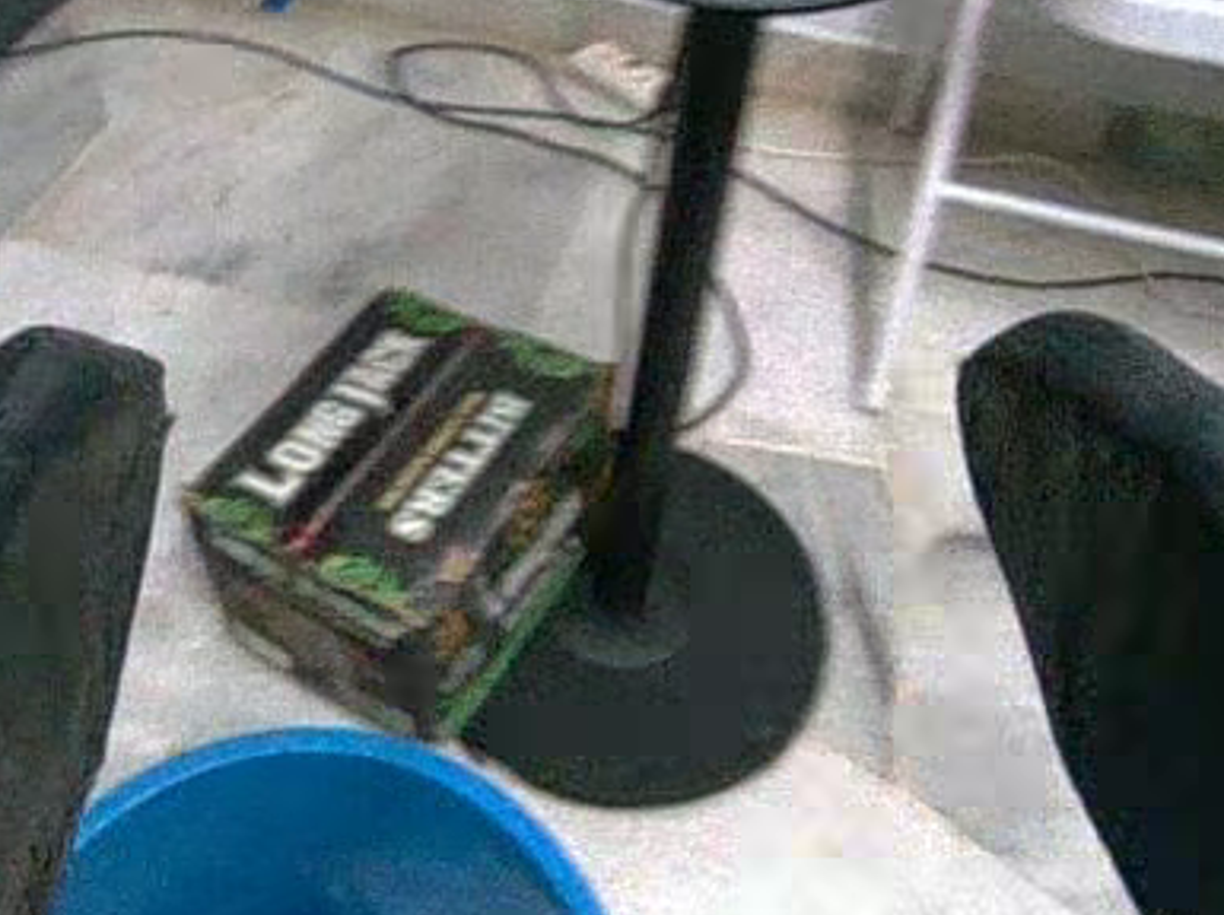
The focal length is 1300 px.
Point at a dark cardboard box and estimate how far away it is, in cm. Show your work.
Pixel: (392, 519)
Edges: (283, 665), (525, 338)
Span in the image = √((525 − 283)² + (665 − 338)²) = 407 px
True span ≈ 25.4 cm
Depth = focal length × true span / span in the image = 1300 × 25.4 / 407 = 81.1 cm
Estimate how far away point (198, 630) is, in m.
0.853
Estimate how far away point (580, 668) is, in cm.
82.0
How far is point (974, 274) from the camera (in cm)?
110.4
